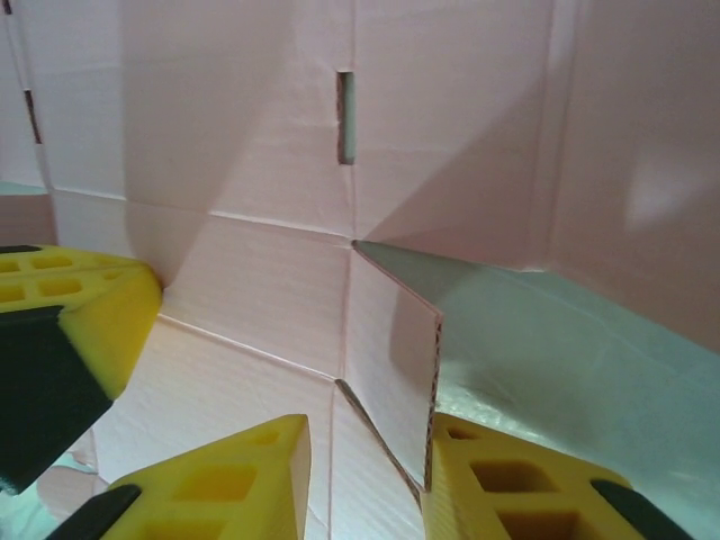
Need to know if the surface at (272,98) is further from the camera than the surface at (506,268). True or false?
true
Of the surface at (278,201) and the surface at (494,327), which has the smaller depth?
the surface at (494,327)
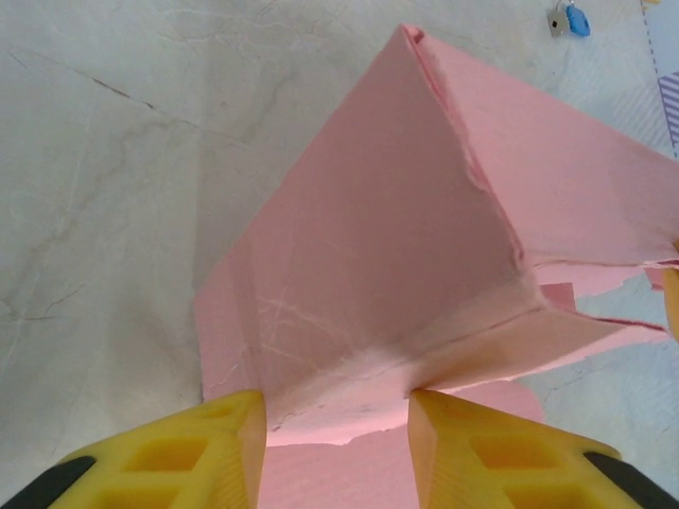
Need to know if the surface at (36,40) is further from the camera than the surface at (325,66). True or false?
false
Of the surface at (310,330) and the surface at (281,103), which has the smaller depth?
the surface at (310,330)
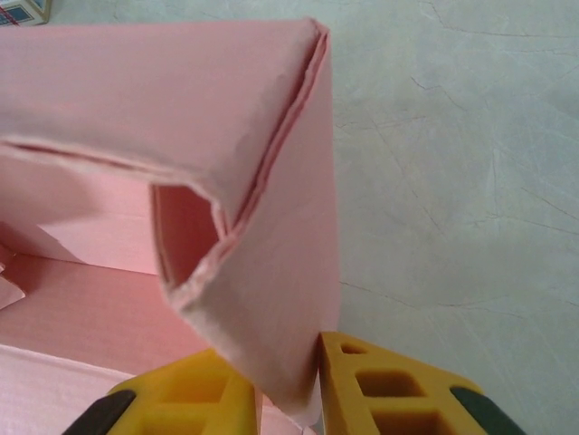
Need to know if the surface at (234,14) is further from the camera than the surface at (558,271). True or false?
true
